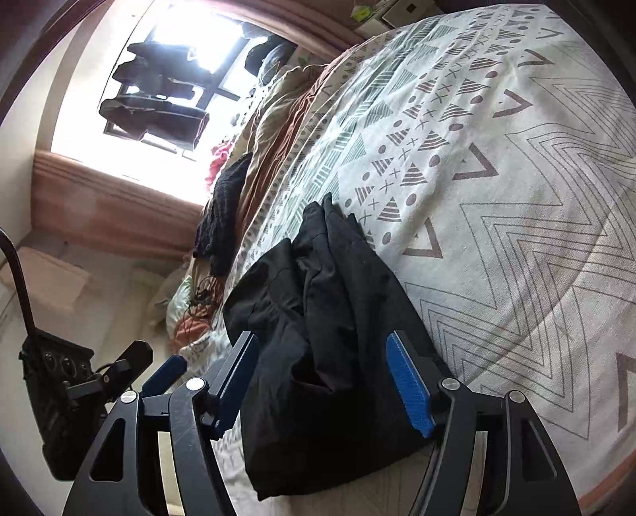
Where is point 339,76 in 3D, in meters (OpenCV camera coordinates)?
(0.055, -0.556, 0.531)

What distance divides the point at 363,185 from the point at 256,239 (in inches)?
19.57

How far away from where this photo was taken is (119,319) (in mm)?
1270

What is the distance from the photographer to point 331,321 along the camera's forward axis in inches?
7.58

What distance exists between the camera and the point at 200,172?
5.638ft

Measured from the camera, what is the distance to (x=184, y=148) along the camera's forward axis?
5.118ft

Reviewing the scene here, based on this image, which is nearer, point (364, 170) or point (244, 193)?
point (364, 170)

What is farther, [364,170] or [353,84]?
[353,84]

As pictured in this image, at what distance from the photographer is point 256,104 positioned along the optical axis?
1.328 metres

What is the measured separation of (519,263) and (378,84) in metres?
0.425

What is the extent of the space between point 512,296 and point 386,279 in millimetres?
97

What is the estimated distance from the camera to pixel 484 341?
122mm

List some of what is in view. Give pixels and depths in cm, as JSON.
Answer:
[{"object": "bedspread", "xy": [497, 199], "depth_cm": 13.6}]

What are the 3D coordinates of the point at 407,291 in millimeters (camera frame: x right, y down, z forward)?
(71, 15, 190)

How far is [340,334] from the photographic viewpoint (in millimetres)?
184

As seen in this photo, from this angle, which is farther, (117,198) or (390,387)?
(117,198)

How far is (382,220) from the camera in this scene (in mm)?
243

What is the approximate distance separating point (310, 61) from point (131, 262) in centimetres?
200.1
